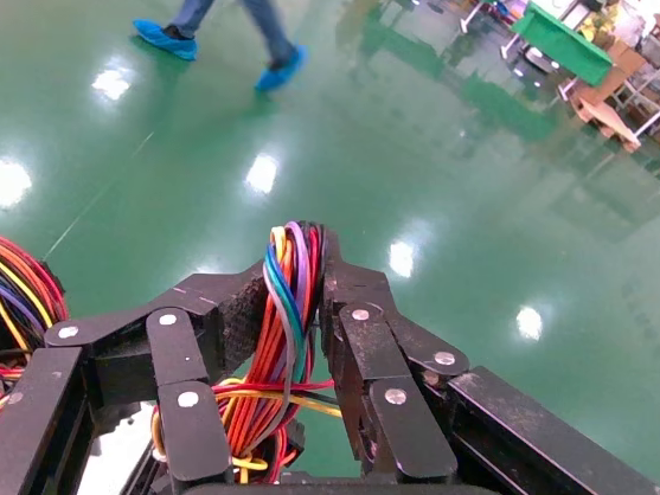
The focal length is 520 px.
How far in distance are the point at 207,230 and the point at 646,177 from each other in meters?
4.238

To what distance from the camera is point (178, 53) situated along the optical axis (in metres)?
2.229

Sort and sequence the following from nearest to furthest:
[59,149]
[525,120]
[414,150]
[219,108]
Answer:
[59,149]
[219,108]
[414,150]
[525,120]

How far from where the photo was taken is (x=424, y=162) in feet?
9.137

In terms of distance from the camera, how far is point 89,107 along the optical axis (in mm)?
1734

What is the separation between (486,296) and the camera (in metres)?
2.273

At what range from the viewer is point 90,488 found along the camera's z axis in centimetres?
21.9

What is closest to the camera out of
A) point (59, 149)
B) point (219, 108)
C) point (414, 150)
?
point (59, 149)

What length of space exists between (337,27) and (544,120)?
1.924m

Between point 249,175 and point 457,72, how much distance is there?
2603 millimetres

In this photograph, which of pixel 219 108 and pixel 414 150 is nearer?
pixel 219 108

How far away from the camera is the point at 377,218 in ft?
7.294

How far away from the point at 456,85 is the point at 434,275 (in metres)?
2.104

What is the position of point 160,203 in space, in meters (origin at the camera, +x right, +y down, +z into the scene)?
(-0.552, -0.145, 1.632)

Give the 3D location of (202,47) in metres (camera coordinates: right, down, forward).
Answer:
(-0.603, -0.940, 2.363)

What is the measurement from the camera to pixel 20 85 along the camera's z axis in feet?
5.335

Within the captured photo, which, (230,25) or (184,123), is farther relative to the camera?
(230,25)

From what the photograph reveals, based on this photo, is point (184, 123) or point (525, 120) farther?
point (525, 120)

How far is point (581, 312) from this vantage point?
2603mm

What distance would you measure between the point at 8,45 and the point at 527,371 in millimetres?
2282

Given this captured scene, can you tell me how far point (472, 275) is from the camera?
91.71 inches

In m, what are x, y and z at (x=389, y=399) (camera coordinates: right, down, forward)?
(0.010, 0.026, 0.091)

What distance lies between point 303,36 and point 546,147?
1986 millimetres
